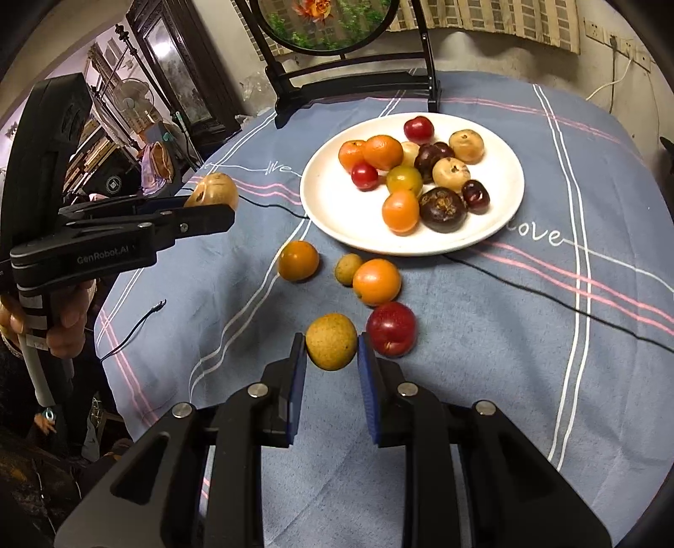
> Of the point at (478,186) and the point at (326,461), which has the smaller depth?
point at (326,461)
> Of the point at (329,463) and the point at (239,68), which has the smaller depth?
point at (329,463)
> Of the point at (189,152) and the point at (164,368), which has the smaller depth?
point at (164,368)
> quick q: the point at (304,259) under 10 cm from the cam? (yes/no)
No.
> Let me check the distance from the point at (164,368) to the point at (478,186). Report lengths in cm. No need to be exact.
40
